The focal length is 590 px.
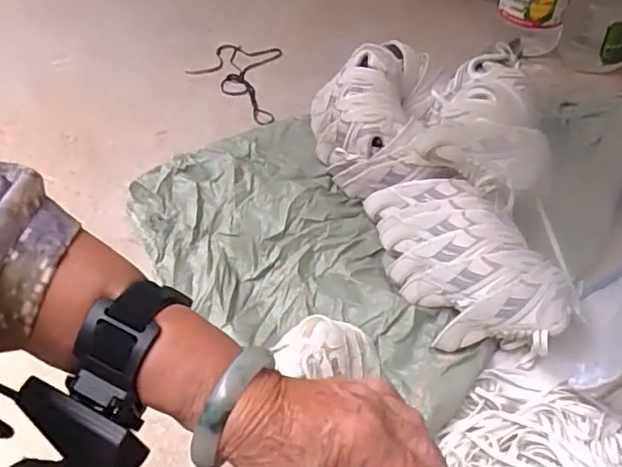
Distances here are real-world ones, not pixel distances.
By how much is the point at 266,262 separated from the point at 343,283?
0.145m

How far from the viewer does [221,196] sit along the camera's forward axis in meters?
1.125

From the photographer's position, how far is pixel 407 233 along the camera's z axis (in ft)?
3.188

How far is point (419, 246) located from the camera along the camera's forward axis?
945 millimetres

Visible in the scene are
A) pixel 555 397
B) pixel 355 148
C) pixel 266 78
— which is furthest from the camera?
pixel 266 78

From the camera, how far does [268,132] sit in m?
1.293

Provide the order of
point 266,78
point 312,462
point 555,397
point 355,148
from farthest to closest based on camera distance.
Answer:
point 266,78
point 355,148
point 555,397
point 312,462

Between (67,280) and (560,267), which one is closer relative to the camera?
(67,280)

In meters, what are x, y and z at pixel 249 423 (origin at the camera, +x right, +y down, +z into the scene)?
(-0.029, 0.089, 0.280)

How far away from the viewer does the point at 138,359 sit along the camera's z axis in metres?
0.293

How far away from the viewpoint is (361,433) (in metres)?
0.277

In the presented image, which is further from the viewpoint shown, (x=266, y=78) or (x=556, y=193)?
(x=266, y=78)

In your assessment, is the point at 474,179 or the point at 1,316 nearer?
the point at 1,316

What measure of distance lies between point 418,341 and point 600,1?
38.20 inches

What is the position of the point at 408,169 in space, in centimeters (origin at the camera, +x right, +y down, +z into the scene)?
(17.0, -11.1, 103.3)

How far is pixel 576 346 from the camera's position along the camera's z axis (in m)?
0.881

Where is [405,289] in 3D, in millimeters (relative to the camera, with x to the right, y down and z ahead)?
(148, 87, 930)

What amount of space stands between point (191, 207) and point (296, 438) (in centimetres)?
88.2

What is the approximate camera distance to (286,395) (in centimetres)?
29.2

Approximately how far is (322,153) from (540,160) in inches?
17.63

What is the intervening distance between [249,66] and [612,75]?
90.0 cm

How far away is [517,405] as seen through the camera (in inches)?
32.07

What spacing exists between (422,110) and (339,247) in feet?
1.194
